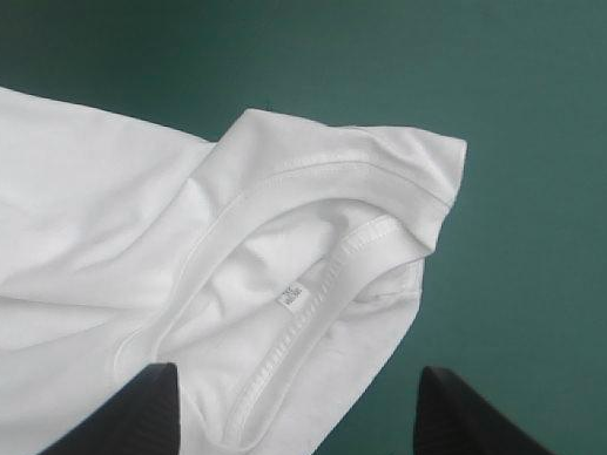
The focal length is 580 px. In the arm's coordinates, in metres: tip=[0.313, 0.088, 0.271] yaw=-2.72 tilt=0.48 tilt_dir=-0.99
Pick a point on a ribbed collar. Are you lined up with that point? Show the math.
Ribbed collar: pixel (268, 364)
Where the gripper would land: (319, 353)
Offset right in the picture ≈ -0.027 m
Offset up in the picture ≈ -0.006 m
Picture right, in the arm's axes = (cos(yaw), sin(yaw)) = (cos(-2.72), sin(-2.72)) = (-0.912, -0.409)
Picture up, in the arm's axes = (-sin(yaw), cos(yaw)) = (0.409, -0.912)
Move = offset right × picture right + offset up × picture up = -0.027 × (-0.912, -0.409) + (-0.006) × (0.409, -0.912) = (0.022, 0.017) m
Goal = tip + move = (0.313, 0.088) + (0.022, 0.017) = (0.335, 0.105) m
Length of the move = √(0.022² + 0.017²) = 0.028 m
Lined up (within 0.02 m)? 0.028 ≥ 0.02, so no
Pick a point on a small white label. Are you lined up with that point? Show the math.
Small white label: pixel (289, 294)
Where the gripper would land: (319, 353)
Offset right in the picture ≈ -0.016 m
Offset up in the picture ≈ 0.030 m
Picture right, in the arm's axes = (cos(yaw), sin(yaw)) = (cos(-2.72), sin(-2.72)) = (-0.912, -0.409)
Picture up, in the arm's axes = (-sin(yaw), cos(yaw)) = (0.409, -0.912)
Move = offset right × picture right + offset up × picture up = -0.016 × (-0.912, -0.409) + 0.030 × (0.409, -0.912) = (0.027, -0.021) m
Goal = tip + move = (0.313, 0.088) + (0.027, -0.021) = (0.340, 0.067) m
Length of the move = √(0.027² + (-0.021)²) = 0.034 m
Lined up (within 0.02 m)? 0.034 ≥ 0.02, so no
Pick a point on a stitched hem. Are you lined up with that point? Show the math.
Stitched hem: pixel (382, 185)
Where the gripper would land: (319, 353)
Offset right in the picture ≈ 0.030 m
Offset up in the picture ≈ 0.085 m
Picture right, in the arm's axes = (cos(yaw), sin(yaw)) = (cos(-2.72), sin(-2.72)) = (-0.912, -0.409)
Picture up, in the arm's axes = (-sin(yaw), cos(yaw)) = (0.409, -0.912)
Move = offset right × picture right + offset up × picture up = 0.030 × (-0.912, -0.409) + 0.085 × (0.409, -0.912) = (0.007, -0.090) m
Goal = tip + move = (0.313, 0.088) + (0.007, -0.090) = (0.320, -0.002) m
Length of the move = √(0.007² + (-0.090)²) = 0.090 m
Lined up (within 0.02 m)? 0.090 ≥ 0.02, so no
